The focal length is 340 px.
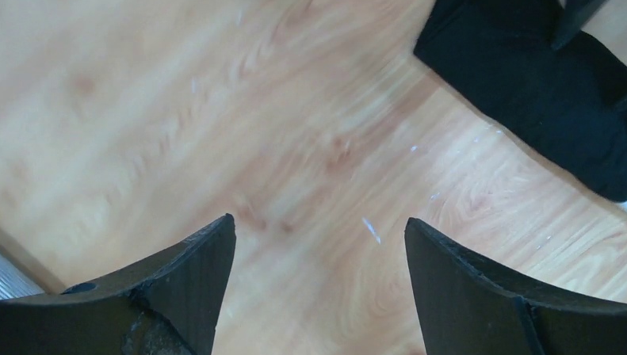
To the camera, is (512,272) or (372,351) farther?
(372,351)

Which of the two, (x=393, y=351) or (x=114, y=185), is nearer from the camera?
(x=393, y=351)

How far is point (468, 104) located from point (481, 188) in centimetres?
6.5

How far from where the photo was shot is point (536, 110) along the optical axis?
24.5 cm

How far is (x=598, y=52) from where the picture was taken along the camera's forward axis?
24.3 cm

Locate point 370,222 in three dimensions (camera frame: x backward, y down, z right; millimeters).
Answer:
(-265, 35, 44)

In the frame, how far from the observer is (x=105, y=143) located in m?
0.29

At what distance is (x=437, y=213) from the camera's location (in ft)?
0.85

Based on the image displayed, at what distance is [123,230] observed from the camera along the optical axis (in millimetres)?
286

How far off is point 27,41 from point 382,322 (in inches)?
14.83

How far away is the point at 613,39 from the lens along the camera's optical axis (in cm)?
24.8

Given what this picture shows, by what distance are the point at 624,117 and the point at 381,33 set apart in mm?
185

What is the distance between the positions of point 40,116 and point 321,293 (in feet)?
0.92

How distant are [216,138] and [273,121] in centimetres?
4.8

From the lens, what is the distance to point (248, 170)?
0.28m

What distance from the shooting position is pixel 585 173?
24.1 centimetres

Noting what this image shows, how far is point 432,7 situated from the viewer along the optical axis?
0.865 ft

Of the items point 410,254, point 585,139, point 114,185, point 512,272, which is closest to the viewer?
point 512,272

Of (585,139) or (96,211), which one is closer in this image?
(585,139)

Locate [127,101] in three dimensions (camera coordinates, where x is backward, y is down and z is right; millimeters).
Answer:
(-289, -63, -154)

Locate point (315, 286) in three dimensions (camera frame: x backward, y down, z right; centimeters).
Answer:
(-26.8, 8.6, 0.1)

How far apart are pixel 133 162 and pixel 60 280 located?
4.68 inches

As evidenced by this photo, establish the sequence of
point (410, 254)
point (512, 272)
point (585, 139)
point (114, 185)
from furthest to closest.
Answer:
point (114, 185), point (585, 139), point (410, 254), point (512, 272)
